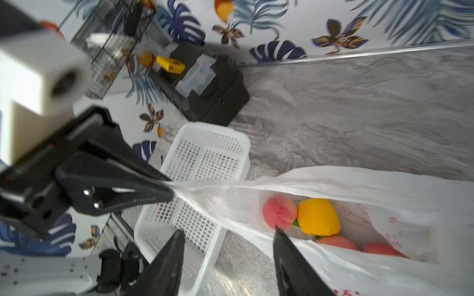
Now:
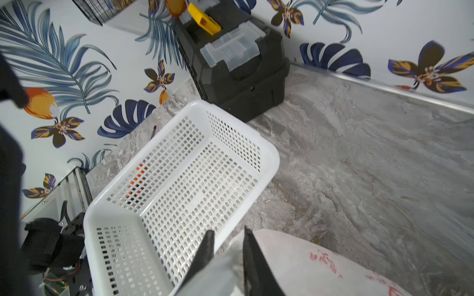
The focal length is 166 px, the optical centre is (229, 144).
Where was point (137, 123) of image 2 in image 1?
[146, 159]
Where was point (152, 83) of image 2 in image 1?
[148, 123]
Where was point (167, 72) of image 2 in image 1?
[156, 110]
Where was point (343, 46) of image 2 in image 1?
[278, 41]
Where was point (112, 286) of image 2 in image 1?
hidden
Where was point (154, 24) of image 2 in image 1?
[135, 79]
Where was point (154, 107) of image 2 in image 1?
[155, 142]
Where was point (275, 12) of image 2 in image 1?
[221, 35]
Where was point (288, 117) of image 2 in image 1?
[257, 108]
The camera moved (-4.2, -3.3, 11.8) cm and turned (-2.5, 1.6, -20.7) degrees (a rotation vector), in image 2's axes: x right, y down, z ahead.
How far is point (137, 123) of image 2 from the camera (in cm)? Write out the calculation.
In image 1: (146, 159)
Lens distortion: small
Without the rotation = (146, 159) rotated by (2.5, -1.6, 20.7) degrees = (141, 120)
Parallax in x = 141 - 137 = 4 px, too small to triangulate
Depth by eye ~ 68.8 cm
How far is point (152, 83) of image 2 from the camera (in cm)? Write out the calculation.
In image 1: (148, 123)
Lens distortion: small
Without the rotation = (148, 123) rotated by (2.5, -1.6, 20.7) degrees = (156, 87)
Parallax in x = 156 - 152 = 4 px, too small to triangulate
Depth by eye ~ 66.1 cm
